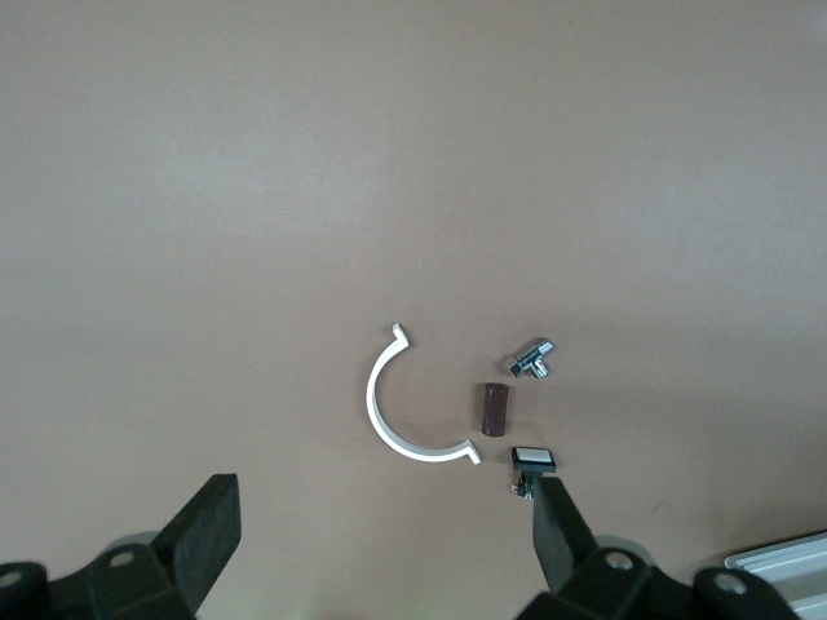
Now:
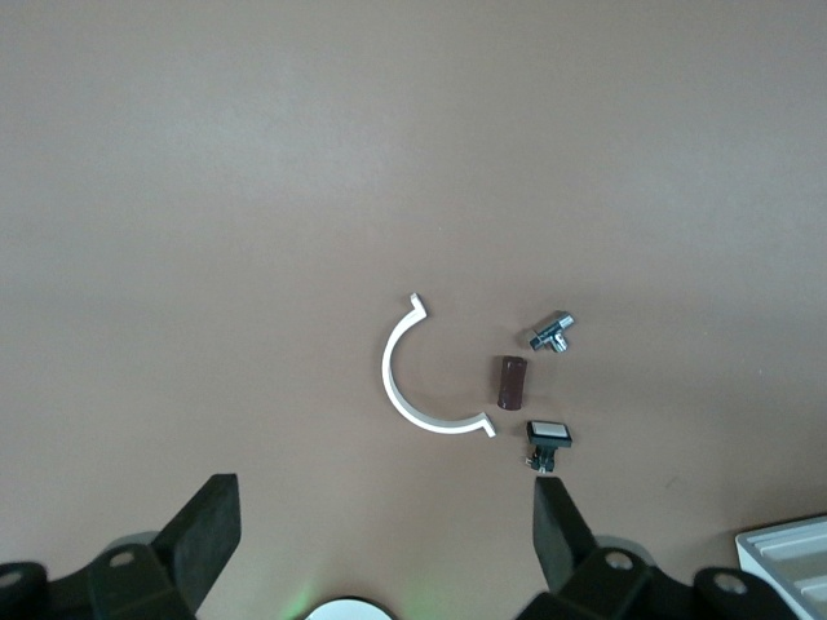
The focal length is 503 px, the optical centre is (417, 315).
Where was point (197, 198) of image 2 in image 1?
[183, 235]
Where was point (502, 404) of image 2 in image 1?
[485, 431]
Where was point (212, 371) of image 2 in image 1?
[198, 405]
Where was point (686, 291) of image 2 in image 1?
[661, 315]
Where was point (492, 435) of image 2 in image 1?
[477, 463]
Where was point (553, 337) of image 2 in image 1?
[533, 363]
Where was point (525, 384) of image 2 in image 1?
[507, 410]
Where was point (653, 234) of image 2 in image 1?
[625, 261]
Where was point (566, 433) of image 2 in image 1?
[550, 458]
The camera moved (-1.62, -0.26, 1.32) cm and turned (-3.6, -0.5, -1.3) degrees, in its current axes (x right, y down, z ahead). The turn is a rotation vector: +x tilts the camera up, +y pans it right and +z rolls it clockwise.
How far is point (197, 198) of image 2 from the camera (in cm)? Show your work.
Match in image 1: (183, 235)
Lens distortion: small
Corrected for the turn = (183, 235) rotated by (3.6, 0.5, 1.3) degrees = (188, 197)
Parallax in x = 188 - 197 = -9 px, too small to triangulate
Estimated depth ≈ 59.6 cm
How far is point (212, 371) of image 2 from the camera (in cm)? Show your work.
Match in image 1: (198, 405)
Lens distortion: small
Corrected for the turn = (198, 405) rotated by (3.6, 0.5, 1.3) degrees = (204, 368)
Parallax in x = 204 - 212 = -8 px, too small to triangulate
Estimated depth ≈ 64.1 cm
